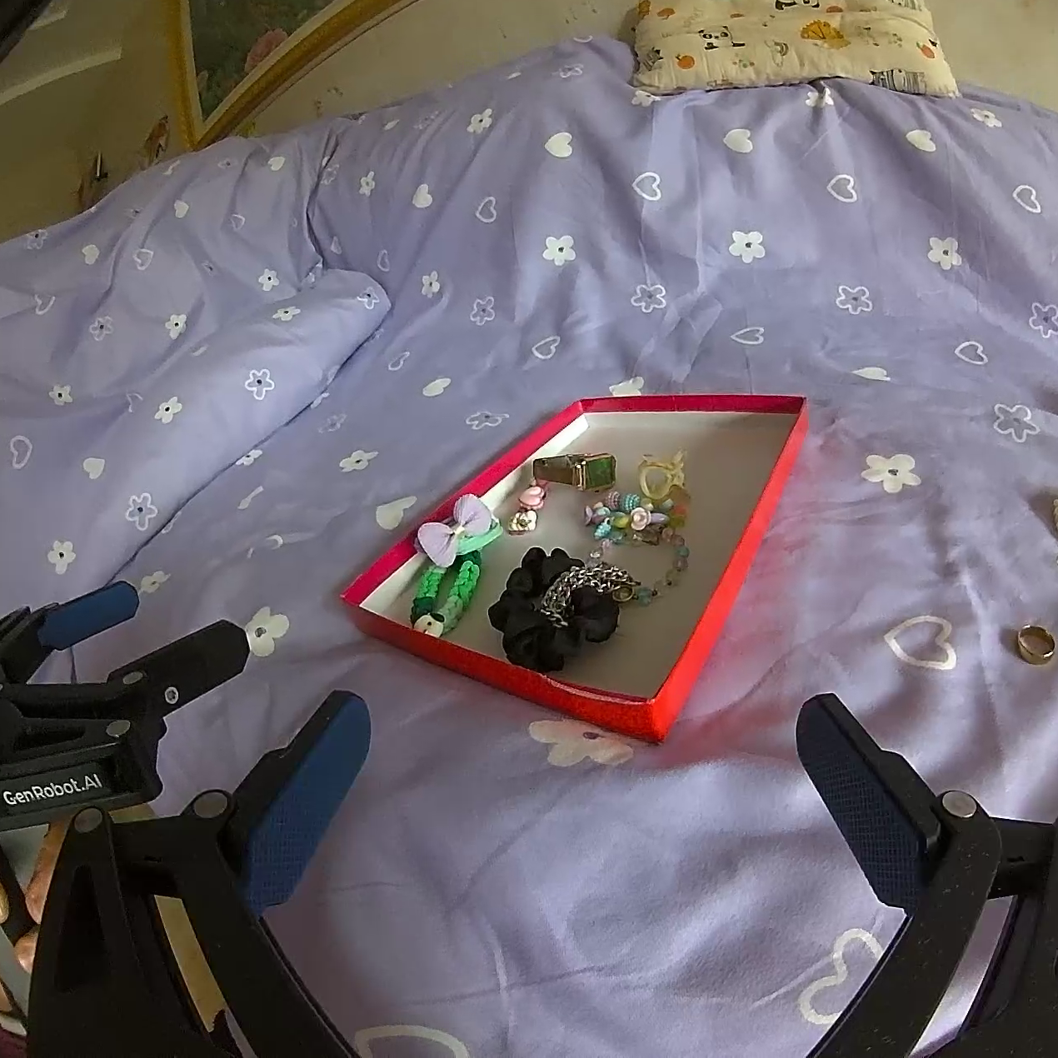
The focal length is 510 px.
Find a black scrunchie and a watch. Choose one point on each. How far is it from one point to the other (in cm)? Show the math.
Black scrunchie: pixel (543, 626), depth ≈ 23.6 cm
Watch: pixel (578, 472), depth ≈ 35.0 cm
Offset across the image ≈ 8.9 cm
Depth offset = 35.0 − 23.6 = 11.4 cm
Distance = √(offset across the image² + depth offset²) = √(8.9² + 11.4²) = 14.5 cm
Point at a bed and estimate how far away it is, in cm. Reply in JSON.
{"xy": [651, 250], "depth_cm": 54.4}
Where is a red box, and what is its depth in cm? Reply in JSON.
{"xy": [656, 709], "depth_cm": 17.4}
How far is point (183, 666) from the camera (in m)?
0.115
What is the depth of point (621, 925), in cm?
11.9
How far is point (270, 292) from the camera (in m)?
0.756
